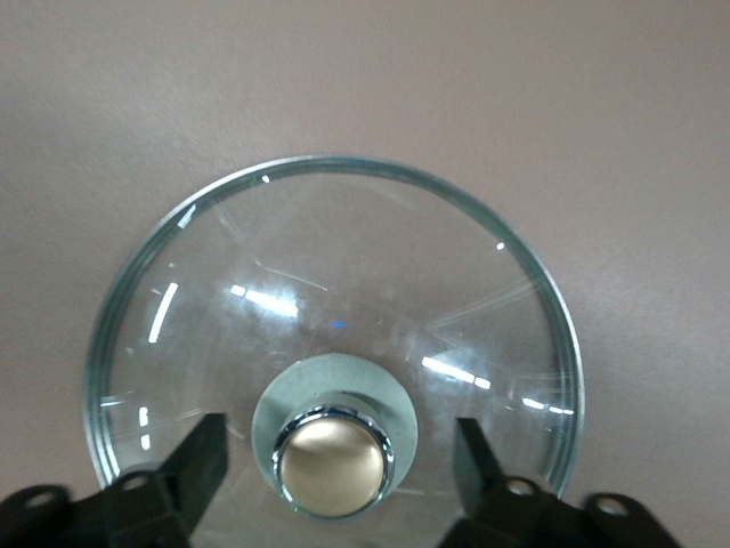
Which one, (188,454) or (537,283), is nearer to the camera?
(188,454)

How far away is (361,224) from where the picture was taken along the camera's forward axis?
21.4 centimetres

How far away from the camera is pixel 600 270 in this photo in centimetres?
22.0

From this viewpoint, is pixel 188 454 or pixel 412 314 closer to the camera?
pixel 188 454

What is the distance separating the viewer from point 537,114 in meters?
0.212

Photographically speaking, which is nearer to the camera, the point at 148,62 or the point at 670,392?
the point at 148,62

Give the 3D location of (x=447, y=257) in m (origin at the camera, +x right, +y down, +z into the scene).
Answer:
(0.039, -0.010, 0.216)

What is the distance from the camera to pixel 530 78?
0.211 metres

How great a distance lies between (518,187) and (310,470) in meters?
0.158

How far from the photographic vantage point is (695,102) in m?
0.215

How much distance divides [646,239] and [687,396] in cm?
8.5

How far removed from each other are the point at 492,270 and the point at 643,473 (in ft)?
0.445

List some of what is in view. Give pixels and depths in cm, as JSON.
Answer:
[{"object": "coppery knob", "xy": [334, 461], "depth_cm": 16.0}]

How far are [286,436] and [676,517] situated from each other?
21.7 cm

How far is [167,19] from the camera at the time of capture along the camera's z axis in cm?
20.4

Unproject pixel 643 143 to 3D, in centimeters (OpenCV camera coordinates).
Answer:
(13.5, -6.7, 21.5)

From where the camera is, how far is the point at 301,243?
0.214m

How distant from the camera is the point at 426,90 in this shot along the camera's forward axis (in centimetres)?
21.0
